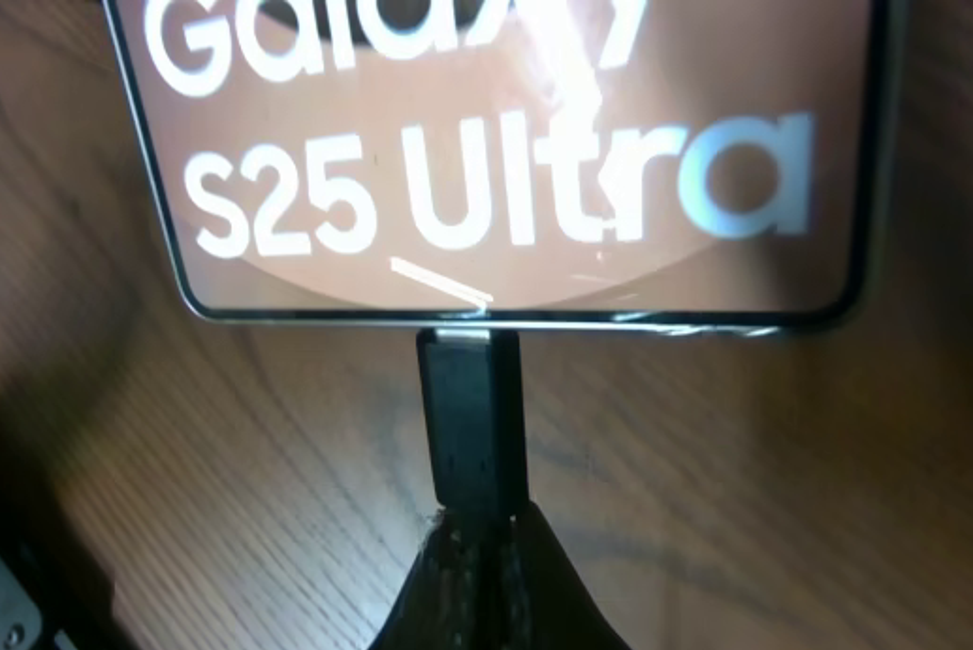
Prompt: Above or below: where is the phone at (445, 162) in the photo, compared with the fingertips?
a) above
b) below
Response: a) above

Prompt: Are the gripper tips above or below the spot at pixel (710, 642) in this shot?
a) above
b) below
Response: a) above

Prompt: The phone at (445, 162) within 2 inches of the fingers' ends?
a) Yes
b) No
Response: b) No

